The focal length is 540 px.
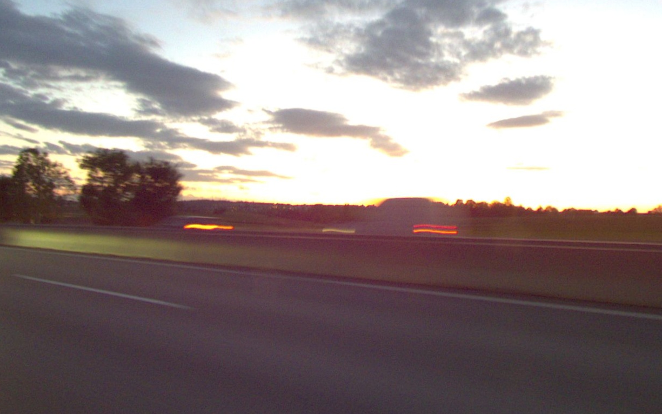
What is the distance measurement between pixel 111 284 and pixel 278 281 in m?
3.46

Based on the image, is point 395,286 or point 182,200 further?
point 182,200

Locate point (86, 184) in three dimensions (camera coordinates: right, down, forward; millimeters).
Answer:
(-31223, -2779, 67692)

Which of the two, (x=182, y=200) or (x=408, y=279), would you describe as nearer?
(x=408, y=279)

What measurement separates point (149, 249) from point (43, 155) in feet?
227

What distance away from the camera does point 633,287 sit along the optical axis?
8.26 metres

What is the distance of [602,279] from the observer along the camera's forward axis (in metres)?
8.60

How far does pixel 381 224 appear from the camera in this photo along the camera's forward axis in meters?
26.1

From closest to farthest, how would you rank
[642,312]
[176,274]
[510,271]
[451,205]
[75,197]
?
[642,312] < [510,271] < [176,274] < [451,205] < [75,197]

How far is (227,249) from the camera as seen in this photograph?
14258 millimetres

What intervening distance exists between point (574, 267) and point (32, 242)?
826 inches

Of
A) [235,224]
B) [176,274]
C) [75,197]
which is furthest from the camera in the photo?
[75,197]

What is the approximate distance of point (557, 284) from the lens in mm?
8964

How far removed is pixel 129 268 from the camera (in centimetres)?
1394

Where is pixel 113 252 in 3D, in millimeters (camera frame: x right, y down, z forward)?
(-7292, 1462, 17762)

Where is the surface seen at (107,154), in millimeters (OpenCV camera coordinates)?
(-27143, -6123, 64437)

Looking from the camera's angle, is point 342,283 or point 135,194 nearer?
point 342,283

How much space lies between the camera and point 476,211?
2354 centimetres

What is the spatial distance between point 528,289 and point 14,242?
72.1ft

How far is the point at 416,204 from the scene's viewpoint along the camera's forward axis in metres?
25.0

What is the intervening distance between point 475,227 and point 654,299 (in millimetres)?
15358

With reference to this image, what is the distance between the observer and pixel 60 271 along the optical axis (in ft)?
44.4

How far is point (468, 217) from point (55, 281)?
55.2 ft
